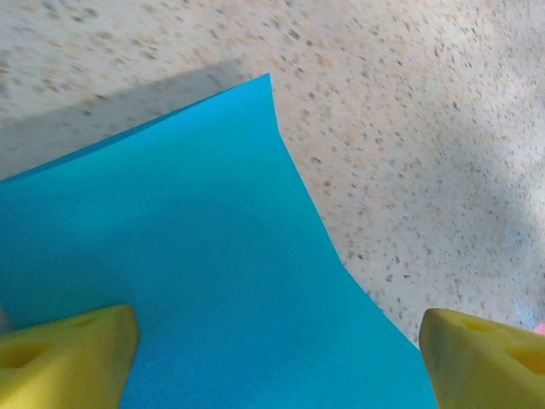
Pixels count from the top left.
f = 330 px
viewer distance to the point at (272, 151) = 0.123 meters
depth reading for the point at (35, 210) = 0.083 meters
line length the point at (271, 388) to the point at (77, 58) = 0.123 meters
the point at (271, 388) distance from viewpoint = 0.117 meters
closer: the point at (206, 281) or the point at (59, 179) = the point at (59, 179)
